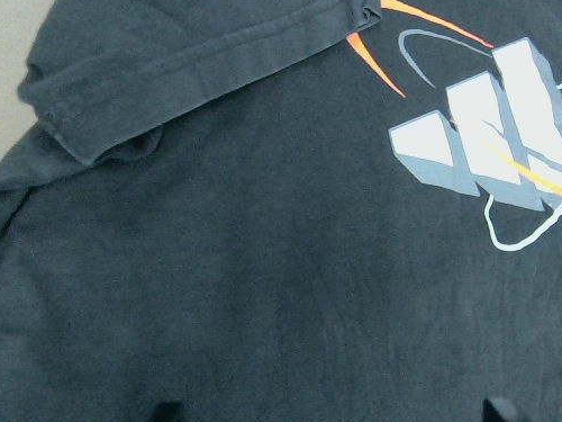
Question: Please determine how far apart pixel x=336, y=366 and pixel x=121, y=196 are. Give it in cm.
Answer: approx 16.7cm

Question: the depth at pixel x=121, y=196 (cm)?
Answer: Pixel x=121, y=196 sits about 29.7cm away.

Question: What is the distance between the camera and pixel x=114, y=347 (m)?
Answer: The depth is 0.278m.

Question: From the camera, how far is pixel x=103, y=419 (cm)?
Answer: Its depth is about 26.8cm.

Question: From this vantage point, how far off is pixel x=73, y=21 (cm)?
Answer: Somewhere near 27.4cm.

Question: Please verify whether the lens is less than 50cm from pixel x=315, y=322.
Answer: yes

